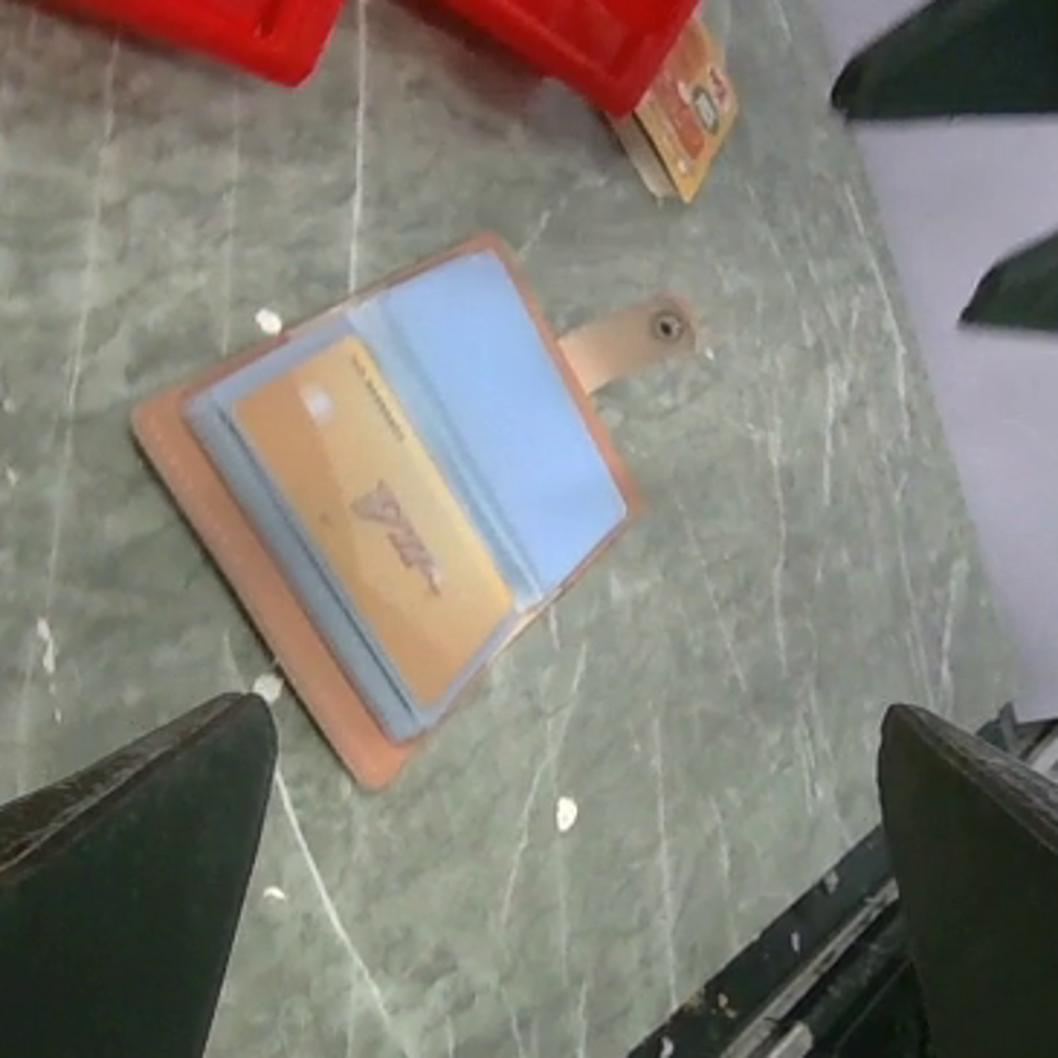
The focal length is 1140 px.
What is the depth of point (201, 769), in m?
0.126
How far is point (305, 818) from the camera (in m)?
0.264
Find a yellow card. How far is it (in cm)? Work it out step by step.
Position in the image: (331, 433)
Opposite edges: (292, 371), (470, 660)
Size in pixels = √((470 − 292)² + (660 − 371)²) = 339 px
True size ≈ 8.5 cm
Distance from the camera = focal length × true size ÷ size in pixels = 1140 × 8.5 ÷ 339 = 28.6 cm
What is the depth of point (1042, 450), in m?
0.681
